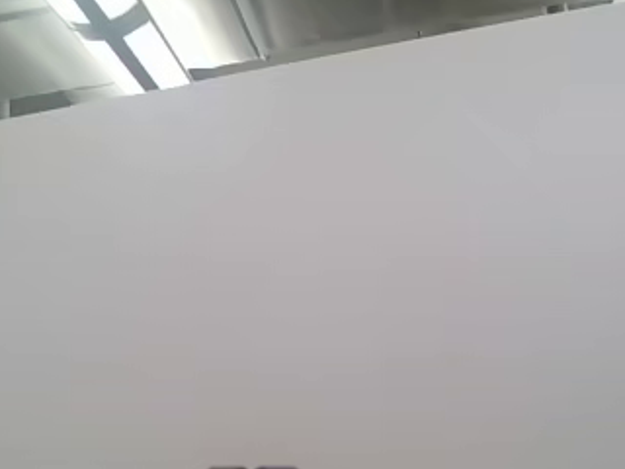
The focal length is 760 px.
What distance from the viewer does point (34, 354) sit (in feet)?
2.063

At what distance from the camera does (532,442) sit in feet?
1.677

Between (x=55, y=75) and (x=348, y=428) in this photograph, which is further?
(x=55, y=75)

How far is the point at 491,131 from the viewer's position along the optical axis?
1.899 ft

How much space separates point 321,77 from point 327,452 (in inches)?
11.80

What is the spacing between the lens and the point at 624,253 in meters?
0.526

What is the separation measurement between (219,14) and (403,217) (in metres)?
1.798

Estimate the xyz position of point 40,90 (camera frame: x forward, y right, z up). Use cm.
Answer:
(252.8, -87.8, 45.8)

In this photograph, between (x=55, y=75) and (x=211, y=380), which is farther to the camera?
(x=55, y=75)

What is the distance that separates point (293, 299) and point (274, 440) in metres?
0.107

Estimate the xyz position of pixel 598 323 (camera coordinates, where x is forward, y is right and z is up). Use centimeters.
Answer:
(51.7, 19.8, -6.2)

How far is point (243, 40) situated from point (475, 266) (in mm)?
1930

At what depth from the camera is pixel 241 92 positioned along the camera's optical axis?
64.5 centimetres

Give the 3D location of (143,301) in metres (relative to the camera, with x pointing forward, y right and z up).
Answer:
(0.617, -0.136, -0.056)

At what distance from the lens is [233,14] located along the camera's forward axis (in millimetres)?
2249

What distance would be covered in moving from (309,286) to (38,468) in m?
0.266

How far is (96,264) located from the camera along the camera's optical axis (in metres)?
0.636

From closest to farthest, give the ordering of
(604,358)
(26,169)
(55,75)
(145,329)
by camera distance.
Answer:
1. (604,358)
2. (145,329)
3. (26,169)
4. (55,75)

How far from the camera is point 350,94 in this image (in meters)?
0.621

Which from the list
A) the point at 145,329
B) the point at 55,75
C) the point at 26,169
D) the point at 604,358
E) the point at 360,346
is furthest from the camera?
the point at 55,75

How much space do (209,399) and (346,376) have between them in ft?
0.356

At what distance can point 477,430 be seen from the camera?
0.522 metres

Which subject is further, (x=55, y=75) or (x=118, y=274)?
(x=55, y=75)
